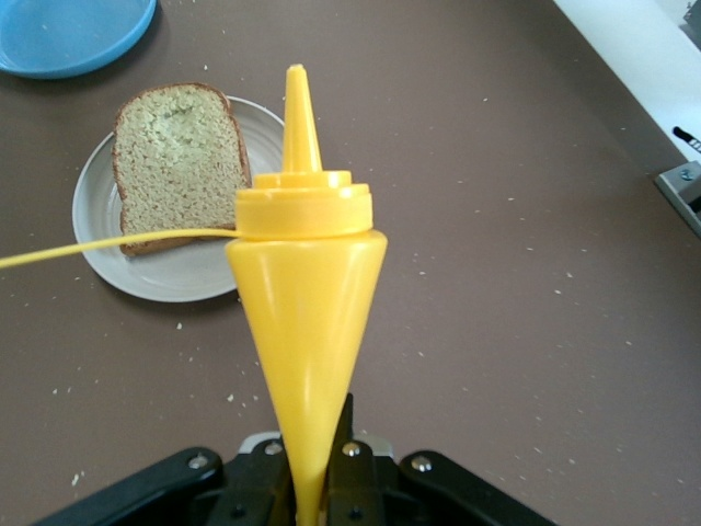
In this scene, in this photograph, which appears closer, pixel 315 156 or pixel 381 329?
pixel 315 156

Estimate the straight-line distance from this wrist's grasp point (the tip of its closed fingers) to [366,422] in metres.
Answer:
0.156

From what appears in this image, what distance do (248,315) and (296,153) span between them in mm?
44

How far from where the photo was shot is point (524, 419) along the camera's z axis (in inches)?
12.10

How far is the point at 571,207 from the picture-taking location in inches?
14.58

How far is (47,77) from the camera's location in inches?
16.29

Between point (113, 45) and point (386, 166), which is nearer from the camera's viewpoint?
point (386, 166)

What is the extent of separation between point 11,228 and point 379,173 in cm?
32.9

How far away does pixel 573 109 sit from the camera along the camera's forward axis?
1.343 feet

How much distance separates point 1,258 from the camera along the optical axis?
359 millimetres

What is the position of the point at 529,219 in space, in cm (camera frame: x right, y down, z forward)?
(15.3, -3.9, 36.6)

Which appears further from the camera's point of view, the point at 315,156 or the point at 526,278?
the point at 526,278

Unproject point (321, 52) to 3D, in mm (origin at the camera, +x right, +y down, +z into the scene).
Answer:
(-33, -222, 440)

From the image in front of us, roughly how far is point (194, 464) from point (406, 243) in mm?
275

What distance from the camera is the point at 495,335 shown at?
1.083 feet

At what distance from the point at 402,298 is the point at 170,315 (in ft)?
0.614

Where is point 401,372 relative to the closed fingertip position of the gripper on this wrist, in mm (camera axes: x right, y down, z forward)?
(47, 21, 157)

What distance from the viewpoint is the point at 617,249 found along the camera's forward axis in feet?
1.166

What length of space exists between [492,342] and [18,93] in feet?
1.679

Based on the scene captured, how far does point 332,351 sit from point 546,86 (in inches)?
16.57

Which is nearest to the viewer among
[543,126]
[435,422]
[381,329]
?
[435,422]

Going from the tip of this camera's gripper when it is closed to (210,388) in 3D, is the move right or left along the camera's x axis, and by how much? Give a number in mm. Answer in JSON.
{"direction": "left", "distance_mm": 97}

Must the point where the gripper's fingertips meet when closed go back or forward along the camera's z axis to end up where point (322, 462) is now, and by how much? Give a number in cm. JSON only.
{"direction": "back", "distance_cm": 5.3}

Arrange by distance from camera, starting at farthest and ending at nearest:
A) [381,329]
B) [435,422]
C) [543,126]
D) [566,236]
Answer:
[543,126]
[566,236]
[381,329]
[435,422]

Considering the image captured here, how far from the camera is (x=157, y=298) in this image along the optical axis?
32.3 cm

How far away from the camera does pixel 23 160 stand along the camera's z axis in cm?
39.4

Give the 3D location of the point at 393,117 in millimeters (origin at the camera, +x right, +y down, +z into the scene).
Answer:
(39, -142, 408)
